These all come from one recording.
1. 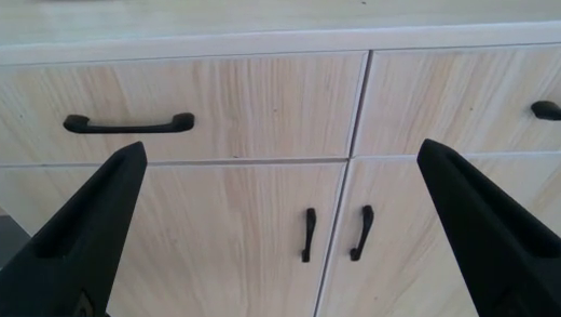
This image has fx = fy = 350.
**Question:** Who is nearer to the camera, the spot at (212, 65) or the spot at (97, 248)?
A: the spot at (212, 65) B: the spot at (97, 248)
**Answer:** B

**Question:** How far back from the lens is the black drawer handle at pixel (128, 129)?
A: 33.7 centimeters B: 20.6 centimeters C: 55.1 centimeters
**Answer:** A

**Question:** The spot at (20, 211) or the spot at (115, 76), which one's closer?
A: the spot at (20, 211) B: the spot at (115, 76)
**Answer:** B

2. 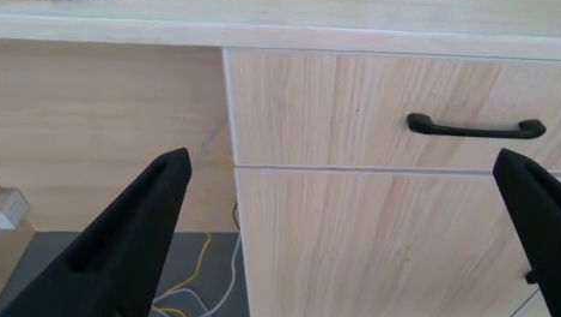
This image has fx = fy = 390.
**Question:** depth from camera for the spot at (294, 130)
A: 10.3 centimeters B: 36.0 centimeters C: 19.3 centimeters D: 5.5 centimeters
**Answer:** B

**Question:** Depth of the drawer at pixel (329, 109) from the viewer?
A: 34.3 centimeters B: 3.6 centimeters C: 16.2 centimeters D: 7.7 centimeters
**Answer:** A

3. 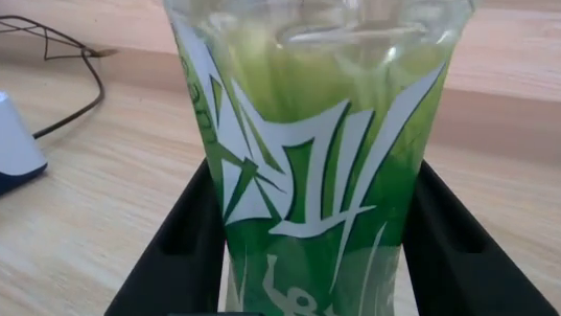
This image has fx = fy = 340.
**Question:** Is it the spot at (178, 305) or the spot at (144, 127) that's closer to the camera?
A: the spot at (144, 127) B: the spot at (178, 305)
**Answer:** B

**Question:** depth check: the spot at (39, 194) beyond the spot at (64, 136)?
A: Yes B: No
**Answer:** B

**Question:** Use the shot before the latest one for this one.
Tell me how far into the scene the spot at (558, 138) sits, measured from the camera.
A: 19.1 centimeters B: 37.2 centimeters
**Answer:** B

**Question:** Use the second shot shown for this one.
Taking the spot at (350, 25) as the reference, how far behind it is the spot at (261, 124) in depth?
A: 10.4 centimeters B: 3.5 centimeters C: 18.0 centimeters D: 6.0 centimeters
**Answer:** D

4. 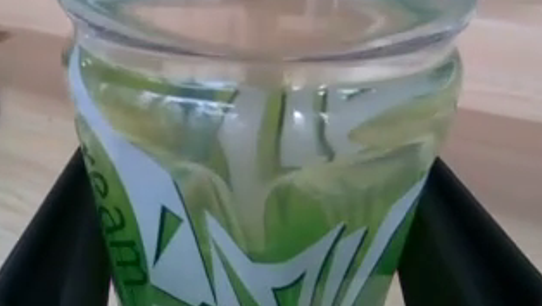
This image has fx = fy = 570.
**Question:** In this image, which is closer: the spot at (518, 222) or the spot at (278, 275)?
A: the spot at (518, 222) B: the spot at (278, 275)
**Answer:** B

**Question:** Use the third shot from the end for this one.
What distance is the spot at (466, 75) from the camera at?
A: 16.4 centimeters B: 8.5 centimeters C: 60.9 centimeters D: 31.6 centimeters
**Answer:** D

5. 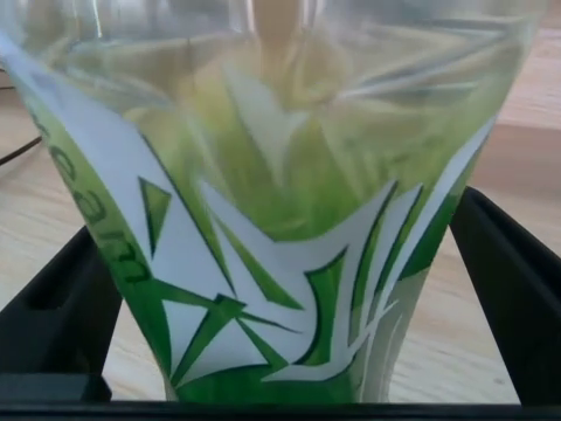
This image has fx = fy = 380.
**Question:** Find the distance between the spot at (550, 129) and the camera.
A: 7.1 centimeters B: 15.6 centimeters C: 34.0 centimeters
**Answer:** C

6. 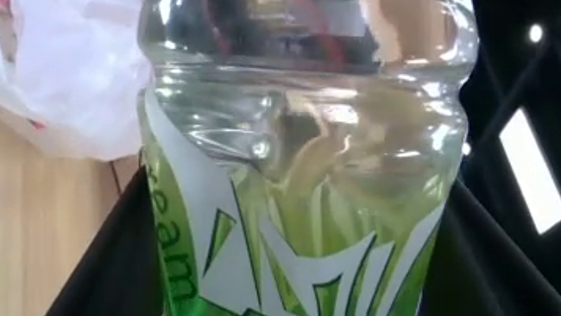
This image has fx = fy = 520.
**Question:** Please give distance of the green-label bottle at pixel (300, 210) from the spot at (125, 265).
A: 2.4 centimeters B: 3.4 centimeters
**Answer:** B

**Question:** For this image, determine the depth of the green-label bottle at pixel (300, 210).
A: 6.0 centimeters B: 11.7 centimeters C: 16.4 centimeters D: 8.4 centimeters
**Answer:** D

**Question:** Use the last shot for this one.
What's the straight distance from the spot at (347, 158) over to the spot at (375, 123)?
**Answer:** 0.7 centimeters

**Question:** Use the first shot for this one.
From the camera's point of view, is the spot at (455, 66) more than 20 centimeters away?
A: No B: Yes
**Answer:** B

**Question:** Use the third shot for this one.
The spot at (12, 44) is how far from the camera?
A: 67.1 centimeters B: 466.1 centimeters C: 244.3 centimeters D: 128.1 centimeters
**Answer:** A

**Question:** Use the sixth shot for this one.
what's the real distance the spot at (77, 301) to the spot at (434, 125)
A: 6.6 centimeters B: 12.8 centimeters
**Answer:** A

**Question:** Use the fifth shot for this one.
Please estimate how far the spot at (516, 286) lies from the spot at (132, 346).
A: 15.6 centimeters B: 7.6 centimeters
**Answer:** A

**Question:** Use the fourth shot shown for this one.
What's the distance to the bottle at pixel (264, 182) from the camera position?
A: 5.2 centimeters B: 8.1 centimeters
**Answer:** B

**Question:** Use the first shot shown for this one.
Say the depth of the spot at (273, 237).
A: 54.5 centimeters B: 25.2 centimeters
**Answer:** A

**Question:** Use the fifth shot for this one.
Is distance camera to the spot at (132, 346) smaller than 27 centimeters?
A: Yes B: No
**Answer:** A

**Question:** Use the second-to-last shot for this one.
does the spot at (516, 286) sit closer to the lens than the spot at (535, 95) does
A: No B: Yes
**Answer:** B

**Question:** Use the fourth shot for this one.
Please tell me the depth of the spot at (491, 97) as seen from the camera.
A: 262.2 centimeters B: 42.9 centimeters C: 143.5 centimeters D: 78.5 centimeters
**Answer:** B

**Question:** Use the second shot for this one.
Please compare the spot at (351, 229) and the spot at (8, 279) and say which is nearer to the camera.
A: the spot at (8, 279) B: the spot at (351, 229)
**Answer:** B

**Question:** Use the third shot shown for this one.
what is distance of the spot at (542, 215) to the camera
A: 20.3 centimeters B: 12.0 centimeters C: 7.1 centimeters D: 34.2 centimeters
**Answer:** A

